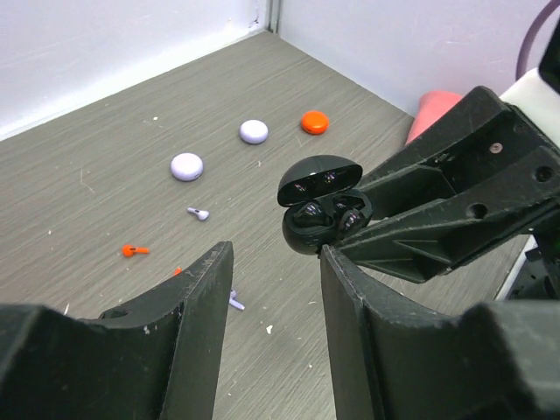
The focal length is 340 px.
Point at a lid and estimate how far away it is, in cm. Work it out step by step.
Position in the image: (319, 175)
Endpoints: (278, 188), (357, 164)
Span in pixels = sqrt((357 - 278)**2 + (188 - 164)**2) = 83 px
Physical span ~ 4.2 cm
Distance = focal length * physical span / span in pixels = 340 * 4.2 / 83 = 17.2 cm
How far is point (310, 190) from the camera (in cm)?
17.3
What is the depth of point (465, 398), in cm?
4.1
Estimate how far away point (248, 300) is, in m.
0.431
